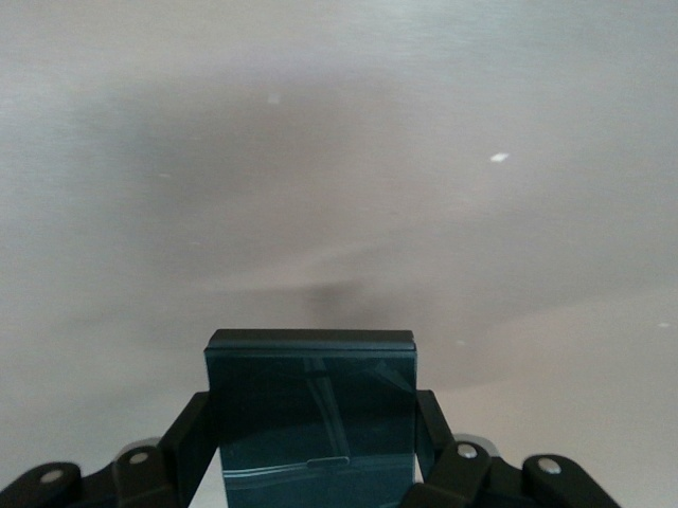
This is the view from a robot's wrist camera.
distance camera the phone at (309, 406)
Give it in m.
approx. 0.135 meters
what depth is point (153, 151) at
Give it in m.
approx. 0.171 meters
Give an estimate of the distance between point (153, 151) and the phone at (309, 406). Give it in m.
approx. 0.121 meters
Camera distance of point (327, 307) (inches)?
approx. 8.0 inches
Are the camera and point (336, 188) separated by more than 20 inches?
no
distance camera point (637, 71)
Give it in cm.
approx. 16.4 centimeters
